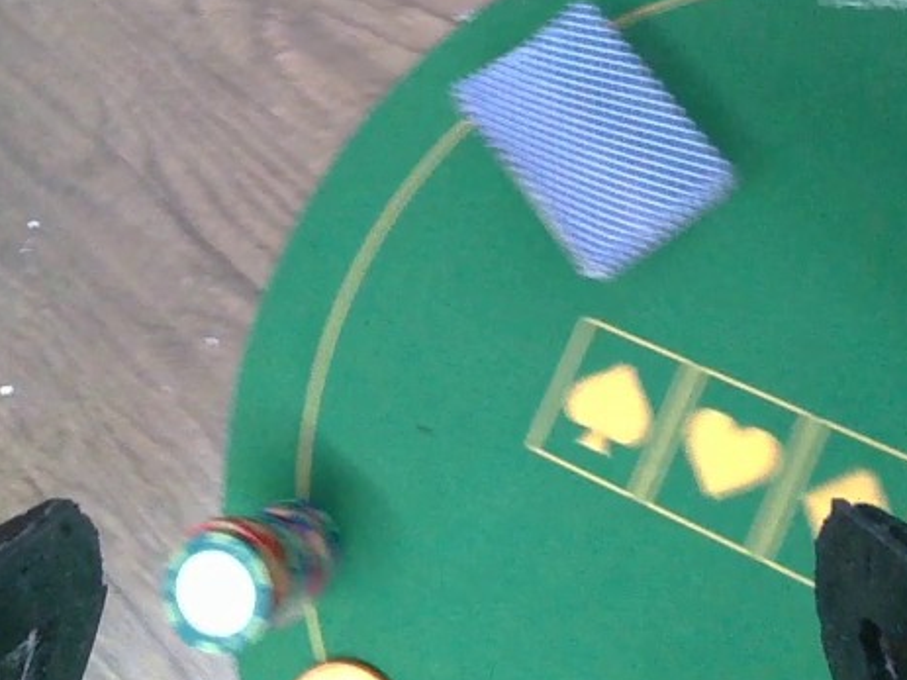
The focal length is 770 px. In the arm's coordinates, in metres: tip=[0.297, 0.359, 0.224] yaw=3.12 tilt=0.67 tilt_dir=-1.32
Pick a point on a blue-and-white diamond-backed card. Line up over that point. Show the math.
Blue-and-white diamond-backed card: at (604, 153)
Going straight down, the gripper lands at: (569, 466)
Error right in the image ≈ 0.017 m
Error up in the image ≈ 0.111 m
Image right, in the arm's axes = (cos(yaw), sin(yaw)) = (cos(3.12), sin(3.12)) = (-1.000, 0.022)
Image up, in the arm's axes = (-sin(yaw), cos(yaw)) = (-0.022, -1.000)
Move = error right × image right + error up × image up = 0.017 × (-1.000, 0.022) + 0.111 × (-0.022, -1.000) = (-0.019, -0.111) m
Goal = tip + move = (0.297, 0.359) + (-0.019, -0.111) = (0.278, 0.248) m
Length of the move = √((-0.019)² + (-0.111)²) = 0.113 m
Lined up before moving (within 0.02 m)? 0.113 ≥ 0.02, so no
